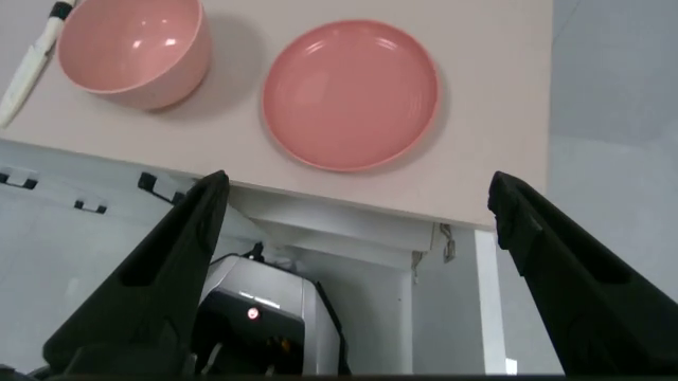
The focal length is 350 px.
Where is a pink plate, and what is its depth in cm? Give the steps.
Pixel: (352, 85)
Endpoints: (263, 95), (436, 95)
Size in pixels = 436 − 263 = 173 px
True size ≈ 17.1 cm
Depth = focal length × true size / size in pixels = 350 × 17.1 / 173 = 34.6 cm
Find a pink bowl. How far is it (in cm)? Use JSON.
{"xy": [135, 42], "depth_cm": 38.7}
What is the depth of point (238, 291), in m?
0.88
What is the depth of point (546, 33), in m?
0.35
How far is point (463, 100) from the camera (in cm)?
34.0
